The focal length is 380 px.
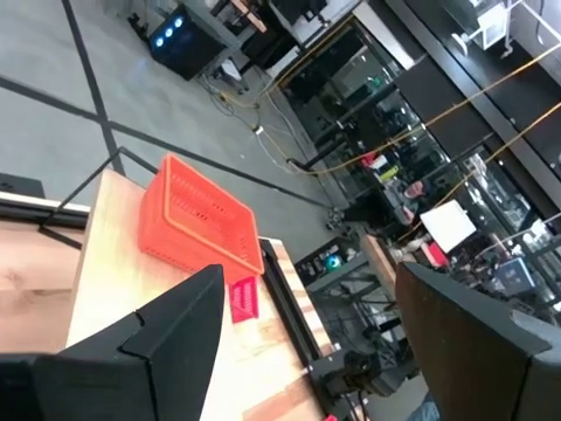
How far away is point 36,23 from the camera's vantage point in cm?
231.8

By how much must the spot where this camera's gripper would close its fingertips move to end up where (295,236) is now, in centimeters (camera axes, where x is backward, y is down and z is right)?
(-352.3, 23.1, 12.9)

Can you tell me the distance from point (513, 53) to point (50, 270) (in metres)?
4.91

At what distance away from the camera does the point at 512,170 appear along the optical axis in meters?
4.07

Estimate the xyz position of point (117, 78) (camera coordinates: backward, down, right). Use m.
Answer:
(-2.721, -0.953, -1.182)

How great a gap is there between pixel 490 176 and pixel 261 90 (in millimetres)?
2964

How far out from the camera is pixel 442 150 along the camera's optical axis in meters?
4.20

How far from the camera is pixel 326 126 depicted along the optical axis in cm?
464.2

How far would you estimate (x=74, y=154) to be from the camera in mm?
1937

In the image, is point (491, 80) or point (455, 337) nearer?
point (455, 337)

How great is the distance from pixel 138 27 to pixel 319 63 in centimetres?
218.5

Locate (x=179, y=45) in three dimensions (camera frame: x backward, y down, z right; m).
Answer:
(-3.425, -1.502, -0.919)

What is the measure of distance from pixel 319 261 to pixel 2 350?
248.7 centimetres

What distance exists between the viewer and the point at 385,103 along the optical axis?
4.38 metres

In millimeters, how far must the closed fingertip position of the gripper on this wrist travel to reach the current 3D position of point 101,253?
318

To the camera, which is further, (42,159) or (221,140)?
(221,140)

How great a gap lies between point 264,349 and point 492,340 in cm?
72.2

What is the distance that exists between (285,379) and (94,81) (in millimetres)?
2434

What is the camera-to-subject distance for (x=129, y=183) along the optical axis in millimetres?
463

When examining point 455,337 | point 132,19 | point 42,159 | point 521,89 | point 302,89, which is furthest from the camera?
point 302,89

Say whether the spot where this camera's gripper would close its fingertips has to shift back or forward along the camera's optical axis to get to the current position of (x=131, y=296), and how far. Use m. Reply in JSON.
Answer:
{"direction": "forward", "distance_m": 0.258}

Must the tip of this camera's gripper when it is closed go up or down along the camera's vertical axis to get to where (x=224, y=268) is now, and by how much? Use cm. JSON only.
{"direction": "down", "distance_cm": 4.9}

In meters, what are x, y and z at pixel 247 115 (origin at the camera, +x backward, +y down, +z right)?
(-4.568, -1.147, -0.403)

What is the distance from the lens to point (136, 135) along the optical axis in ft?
8.17

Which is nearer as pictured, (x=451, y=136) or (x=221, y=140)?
(x=221, y=140)

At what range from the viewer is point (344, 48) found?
4.60 m

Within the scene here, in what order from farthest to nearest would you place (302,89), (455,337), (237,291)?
1. (302,89)
2. (237,291)
3. (455,337)
